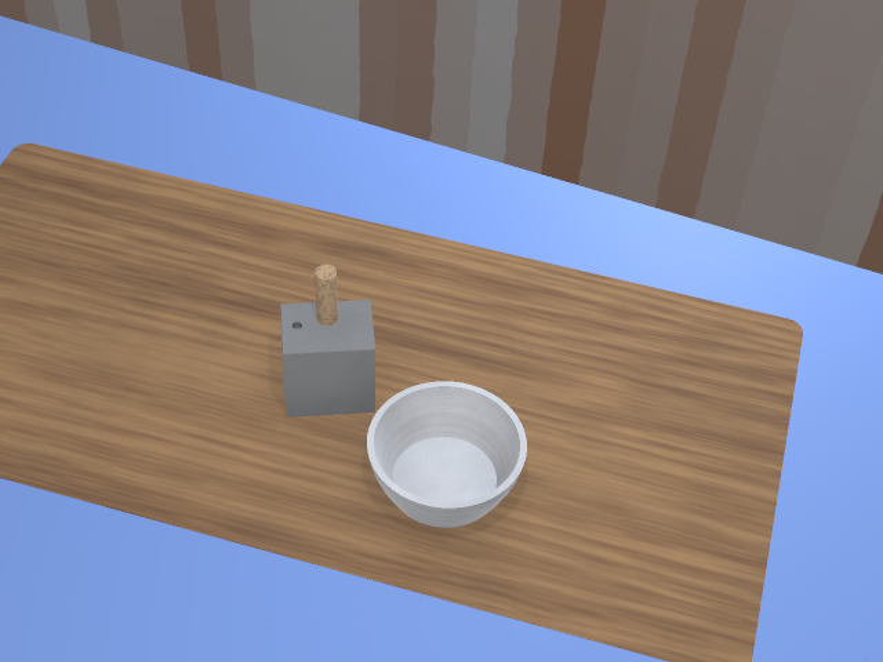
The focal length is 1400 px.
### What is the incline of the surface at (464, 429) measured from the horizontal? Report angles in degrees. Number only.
66

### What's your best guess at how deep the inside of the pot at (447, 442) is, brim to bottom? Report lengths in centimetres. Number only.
3.9

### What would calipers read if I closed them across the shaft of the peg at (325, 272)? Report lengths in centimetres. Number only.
1.4

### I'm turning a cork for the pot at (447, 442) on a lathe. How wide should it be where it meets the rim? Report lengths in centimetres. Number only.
9.7

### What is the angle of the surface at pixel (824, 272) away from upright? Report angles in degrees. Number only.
90

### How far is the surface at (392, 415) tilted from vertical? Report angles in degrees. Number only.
14

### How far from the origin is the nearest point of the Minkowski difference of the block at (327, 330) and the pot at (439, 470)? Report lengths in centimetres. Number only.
2.4

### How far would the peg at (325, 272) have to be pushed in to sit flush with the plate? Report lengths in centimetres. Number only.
4.5

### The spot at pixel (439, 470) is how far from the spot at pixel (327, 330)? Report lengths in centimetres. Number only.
12.3

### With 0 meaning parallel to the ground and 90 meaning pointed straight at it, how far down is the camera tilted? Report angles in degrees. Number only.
47

